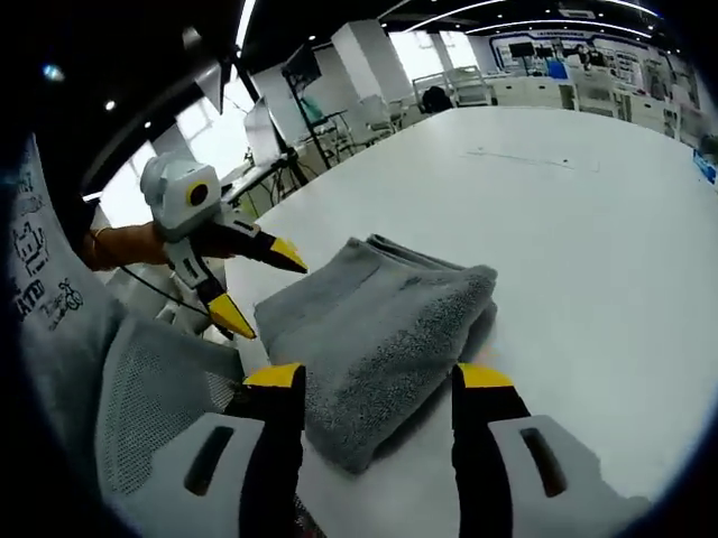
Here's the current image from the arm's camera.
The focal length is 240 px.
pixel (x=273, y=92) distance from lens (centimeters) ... 348.7
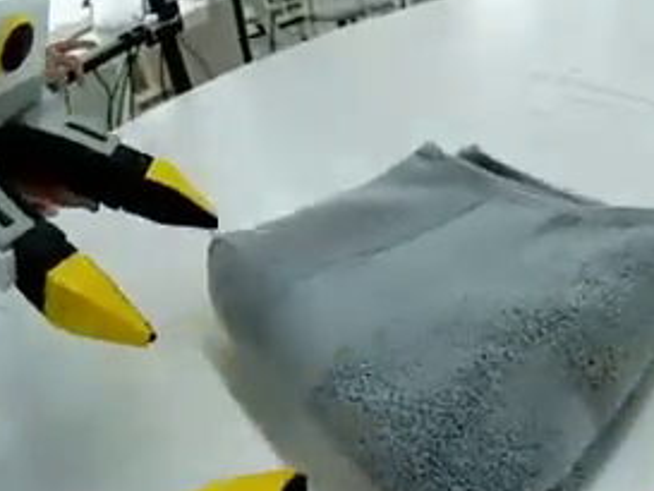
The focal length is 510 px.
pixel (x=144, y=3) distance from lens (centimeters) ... 70.0
